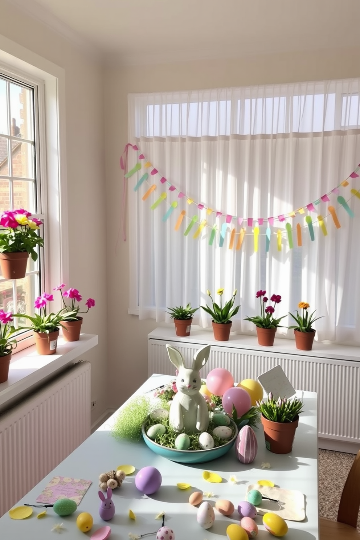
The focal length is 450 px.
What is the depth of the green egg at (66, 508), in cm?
127.2
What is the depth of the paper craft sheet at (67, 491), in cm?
137.6
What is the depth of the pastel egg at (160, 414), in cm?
169.2
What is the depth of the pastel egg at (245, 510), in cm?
127.3
